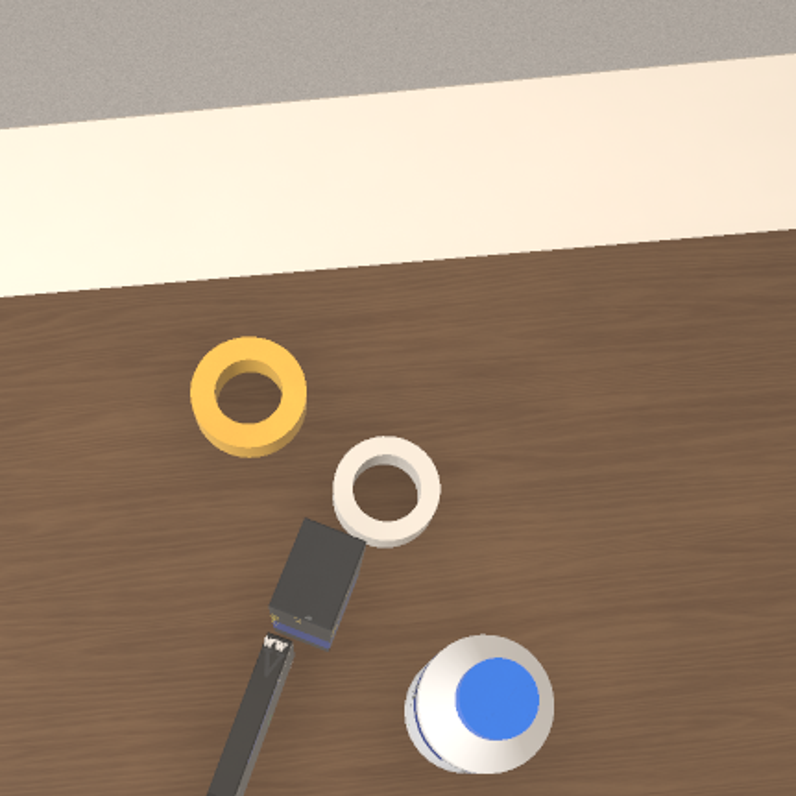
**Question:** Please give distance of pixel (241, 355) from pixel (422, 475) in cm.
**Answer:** ~10 cm

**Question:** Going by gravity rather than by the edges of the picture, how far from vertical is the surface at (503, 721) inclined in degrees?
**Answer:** ~90 degrees

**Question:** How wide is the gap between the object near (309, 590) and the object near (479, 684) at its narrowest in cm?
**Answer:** ~4 cm

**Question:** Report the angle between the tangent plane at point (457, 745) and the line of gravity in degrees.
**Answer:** ~33 degrees

